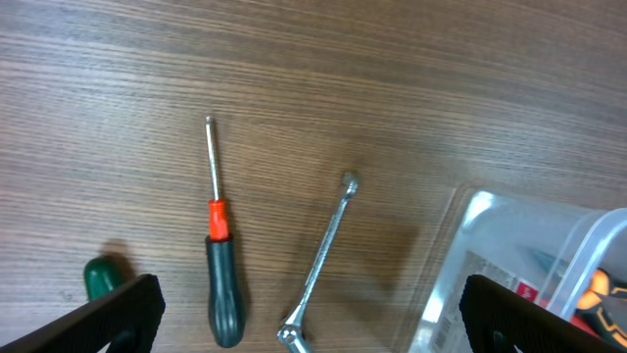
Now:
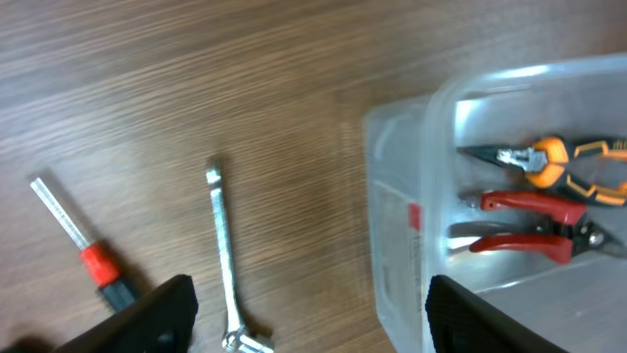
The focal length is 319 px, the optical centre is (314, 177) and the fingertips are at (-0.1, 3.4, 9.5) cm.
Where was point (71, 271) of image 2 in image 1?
[185, 213]
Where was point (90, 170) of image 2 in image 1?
[248, 136]
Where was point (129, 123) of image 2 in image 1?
[299, 112]
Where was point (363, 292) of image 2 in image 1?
[400, 336]
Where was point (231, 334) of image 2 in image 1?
[288, 328]
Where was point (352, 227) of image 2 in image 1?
[418, 276]
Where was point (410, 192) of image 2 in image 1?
[522, 274]
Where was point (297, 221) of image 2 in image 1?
[381, 251]
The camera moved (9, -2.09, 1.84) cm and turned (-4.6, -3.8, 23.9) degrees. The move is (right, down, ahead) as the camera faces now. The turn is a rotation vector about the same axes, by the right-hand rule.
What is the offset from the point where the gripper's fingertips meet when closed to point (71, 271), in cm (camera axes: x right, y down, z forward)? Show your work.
Same point in image 1: (185, 213)
Lens distortion: small
Without the rotation = (185, 213) rotated by (4.6, 3.8, -23.9) degrees = (229, 231)
Shift in x = 229 - 71 = 158 px
Pixels from centre = 229 - 314 = -85 px
Depth = (focal length · move right - pixels from centre · move ahead) / shift = (319 · 9 - (-85) · 1.84) / 158 = (2871 - (-156.4)) / 158 = 3027.4 / 158 = 19.2 cm
Right of the camera ≈ -14.9 cm
Down from the camera ≈ 5.7 cm
From the fingertips = (right, down, depth) - fingertips = (-14.9, 5.7, 19.2) - (-0.1, 3.4, 9.5) = (-14.8, 2.3, 9.7) cm
Is that point where the fingertips would close? no
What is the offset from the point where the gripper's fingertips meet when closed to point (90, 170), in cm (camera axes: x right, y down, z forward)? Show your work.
Same point in image 1: (248, 136)
Lens distortion: small
Without the rotation = (248, 136) rotated by (4.6, 3.8, -23.9) degrees = (253, 137)
Shift in x = 253 - 90 = 163 px
Pixels from centre = 253 - 314 = -61 px
Depth = (focal length · move right - pixels from centre · move ahead) / shift = (319 · 9 - (-61) · 1.84) / 163 = (2871 - (-112.24)) / 163 = 2983.24 / 163 = 18.3 cm
Right of the camera = (x - centre x) · depth / focal length = (90 - 314) · 18.3 / 319 = -12.9 cm
Down from the camera = (y - centre y) · depth / focal length = (170 - 177) · 18.3 / 319 = -0.4 cm
From the fingertips = (right, down, depth) - fingertips = (-12.9, -0.4, 18.3) - (-0.1, 3.4, 9.5) = (-12.8, -3.8, 8.8) cm
Is that point where the fingertips would close? no
